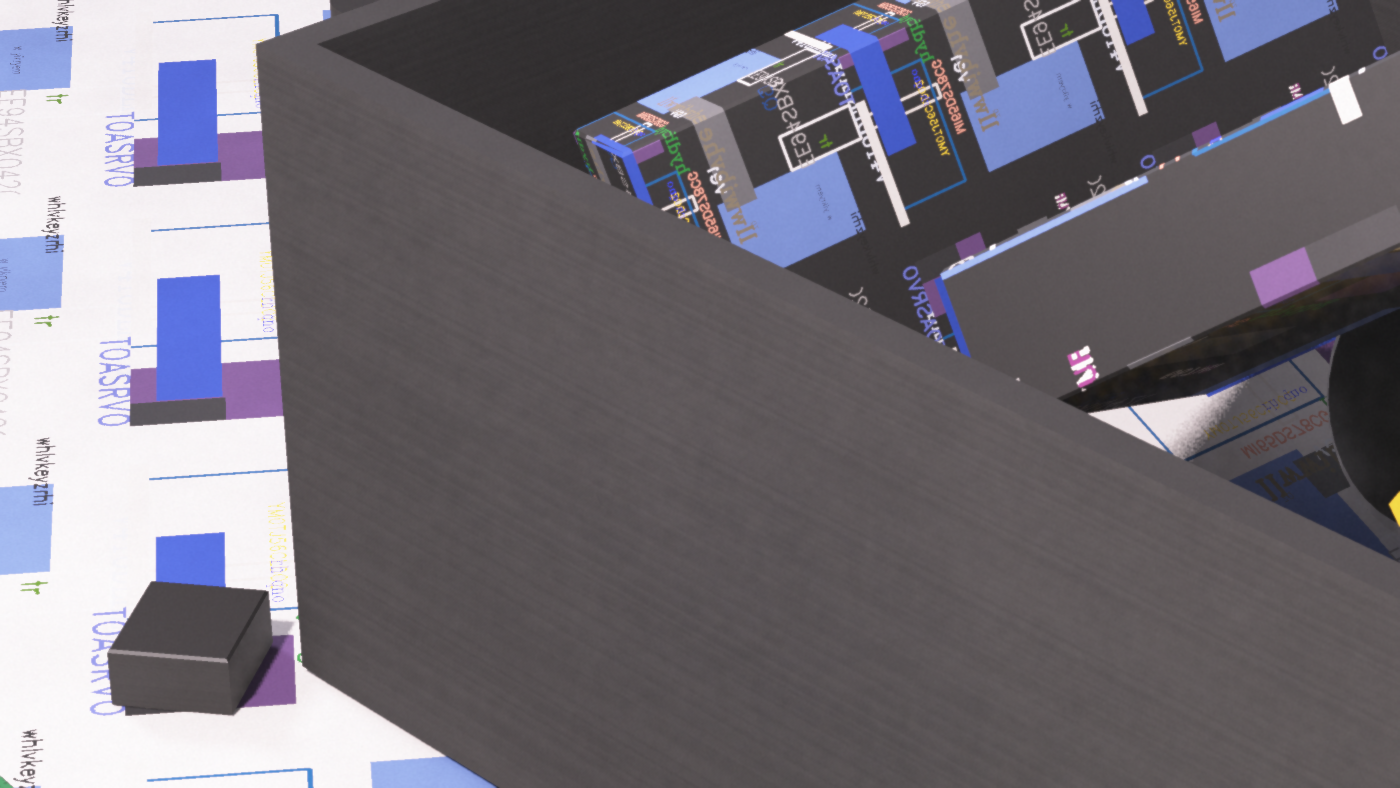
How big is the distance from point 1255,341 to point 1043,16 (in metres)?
0.102

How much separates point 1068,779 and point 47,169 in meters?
0.591

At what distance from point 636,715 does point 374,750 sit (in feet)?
0.336

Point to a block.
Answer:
(190,648)

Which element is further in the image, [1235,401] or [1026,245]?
[1235,401]

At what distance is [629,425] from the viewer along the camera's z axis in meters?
1.187

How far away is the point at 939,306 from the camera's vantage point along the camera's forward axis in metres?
1.216

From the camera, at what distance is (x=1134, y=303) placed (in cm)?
112.5

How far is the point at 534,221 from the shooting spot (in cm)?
119.0

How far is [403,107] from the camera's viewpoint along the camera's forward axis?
1.221 meters

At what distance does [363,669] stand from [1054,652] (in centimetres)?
26.8

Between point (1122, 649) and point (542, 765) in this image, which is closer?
point (1122, 649)

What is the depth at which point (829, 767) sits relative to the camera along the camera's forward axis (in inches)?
46.06

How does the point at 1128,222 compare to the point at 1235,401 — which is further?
the point at 1235,401

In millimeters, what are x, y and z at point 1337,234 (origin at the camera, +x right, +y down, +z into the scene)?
(131, -33, 1096)

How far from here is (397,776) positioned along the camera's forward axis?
1.290 metres

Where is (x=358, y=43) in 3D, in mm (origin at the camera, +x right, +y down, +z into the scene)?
(-81, -83, 1263)

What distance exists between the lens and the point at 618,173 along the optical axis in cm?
119.5
